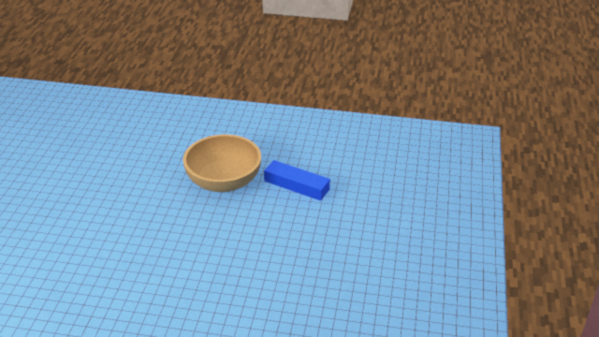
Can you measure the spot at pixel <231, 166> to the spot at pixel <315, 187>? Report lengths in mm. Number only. 139
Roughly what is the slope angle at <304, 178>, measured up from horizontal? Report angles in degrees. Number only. 1
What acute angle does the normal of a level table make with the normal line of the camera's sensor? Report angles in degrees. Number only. 52
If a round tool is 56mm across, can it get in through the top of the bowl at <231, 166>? yep
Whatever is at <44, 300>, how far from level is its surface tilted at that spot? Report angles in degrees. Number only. 0
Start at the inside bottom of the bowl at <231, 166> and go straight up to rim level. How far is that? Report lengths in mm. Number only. 32
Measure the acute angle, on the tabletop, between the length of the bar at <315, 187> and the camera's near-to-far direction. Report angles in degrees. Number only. 62
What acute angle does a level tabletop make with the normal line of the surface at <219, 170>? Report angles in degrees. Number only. 90
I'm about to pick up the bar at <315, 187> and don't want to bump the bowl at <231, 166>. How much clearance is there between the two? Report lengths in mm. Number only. 7
